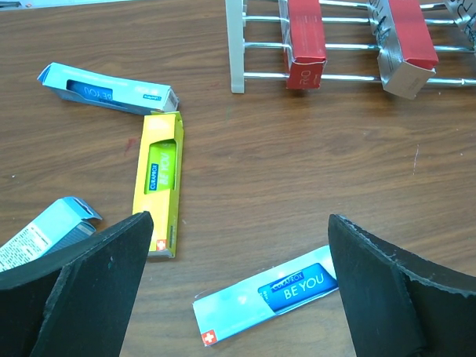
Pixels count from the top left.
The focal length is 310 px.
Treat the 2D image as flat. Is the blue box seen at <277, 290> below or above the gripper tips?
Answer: below
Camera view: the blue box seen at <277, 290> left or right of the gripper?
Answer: right
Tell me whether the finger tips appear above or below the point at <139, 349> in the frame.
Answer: above
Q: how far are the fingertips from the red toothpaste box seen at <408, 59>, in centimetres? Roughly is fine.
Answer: approx. 30 cm
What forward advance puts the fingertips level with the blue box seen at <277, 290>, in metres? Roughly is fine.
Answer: approx. 0.02 m
